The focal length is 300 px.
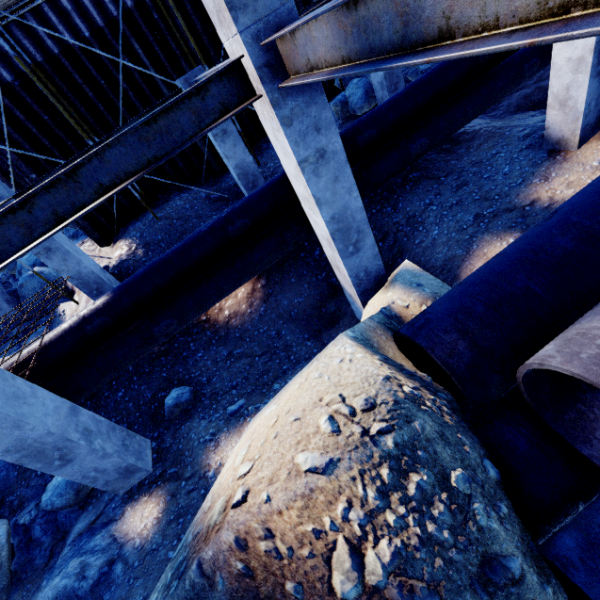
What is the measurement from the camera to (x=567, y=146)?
18.6ft

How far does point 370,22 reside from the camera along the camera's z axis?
1818 millimetres

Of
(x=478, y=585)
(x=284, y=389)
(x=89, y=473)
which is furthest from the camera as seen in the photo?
(x=89, y=473)

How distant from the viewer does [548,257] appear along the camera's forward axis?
8.34ft

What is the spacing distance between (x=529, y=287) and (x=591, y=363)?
0.93 metres

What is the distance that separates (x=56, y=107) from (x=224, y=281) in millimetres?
8558

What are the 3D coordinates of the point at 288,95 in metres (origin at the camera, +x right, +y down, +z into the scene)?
(-0.12, -2.12, 3.12)

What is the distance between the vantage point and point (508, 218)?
551cm

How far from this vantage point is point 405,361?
318cm

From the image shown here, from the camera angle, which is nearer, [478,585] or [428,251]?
[478,585]

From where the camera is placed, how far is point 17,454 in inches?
148

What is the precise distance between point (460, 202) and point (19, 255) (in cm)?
702

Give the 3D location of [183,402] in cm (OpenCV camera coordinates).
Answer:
(-256, 225, 662)

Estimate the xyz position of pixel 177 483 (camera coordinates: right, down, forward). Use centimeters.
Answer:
(-209, 314, 516)

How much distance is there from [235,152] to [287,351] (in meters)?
5.23

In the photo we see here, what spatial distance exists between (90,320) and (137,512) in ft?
11.3

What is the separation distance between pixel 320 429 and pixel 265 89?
3.15m

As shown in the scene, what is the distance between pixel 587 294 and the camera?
242 centimetres

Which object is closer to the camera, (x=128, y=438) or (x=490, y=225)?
(x=128, y=438)

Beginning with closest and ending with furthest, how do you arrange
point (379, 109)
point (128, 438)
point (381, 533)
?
point (381, 533)
point (128, 438)
point (379, 109)

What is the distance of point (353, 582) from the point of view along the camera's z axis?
4.50 ft

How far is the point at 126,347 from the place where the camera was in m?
5.89
